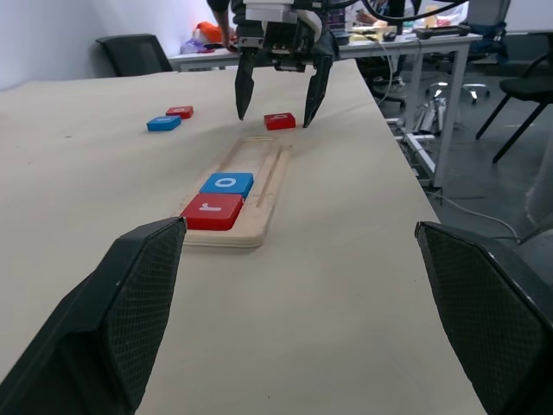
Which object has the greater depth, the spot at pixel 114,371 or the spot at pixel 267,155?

The spot at pixel 267,155

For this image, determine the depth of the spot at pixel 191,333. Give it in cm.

12.5 centimetres

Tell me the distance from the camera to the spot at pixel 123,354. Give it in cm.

6.2 centimetres

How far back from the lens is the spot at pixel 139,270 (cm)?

6.7 centimetres

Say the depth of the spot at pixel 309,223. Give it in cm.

19.6 centimetres

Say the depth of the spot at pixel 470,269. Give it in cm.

7.4 centimetres

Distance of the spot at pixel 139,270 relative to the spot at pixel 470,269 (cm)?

7.0 centimetres

